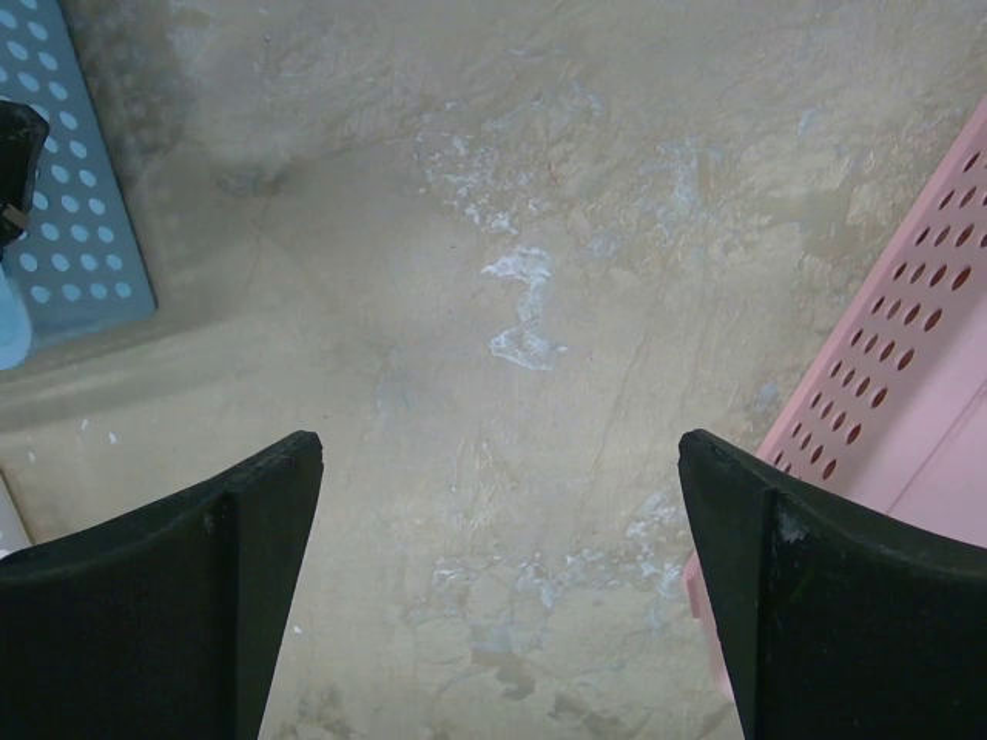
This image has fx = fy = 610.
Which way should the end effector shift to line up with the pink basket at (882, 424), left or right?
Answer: Right
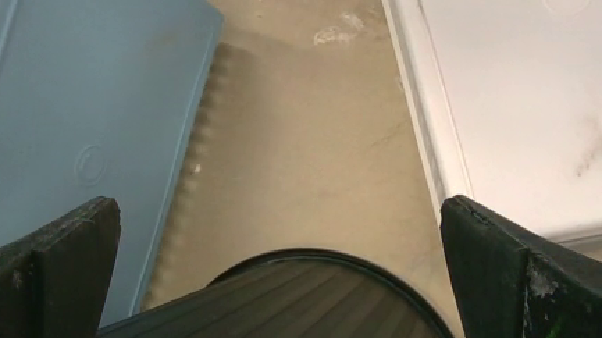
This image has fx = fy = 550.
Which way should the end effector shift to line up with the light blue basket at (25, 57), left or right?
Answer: Left
